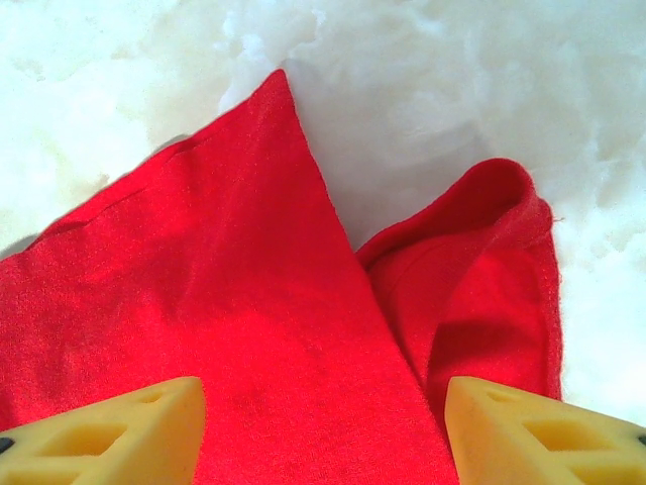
**hey which is further back, the surface at (58, 289) or the surface at (205, 386)**
surface at (58, 289)

**Quick check: how far is the surface at (121, 85) from the surface at (58, 289), in millimeters? No need to be exact. Just the number.**
87

**What distance separates the surface at (121, 85) from the camera, in millimeters? No need to be exact. Just the number.**
161

**Estimate the distance from the camera to the surface at (323, 160). Answer in millimeters. No need to be exact. Just the number.**
154

**Give me the range from the camera to the surface at (370, 258). Answer in millimeters. No need to be exact. Just the number.**
129

**If I'm looking through this camera, how far away is the surface at (595, 76), in millimeters? No need to be exact. Just the number.**
139

**Can you tell how far the surface at (344, 251) is from the camera, in millimeters? No need to be exact. Just the number.**
123

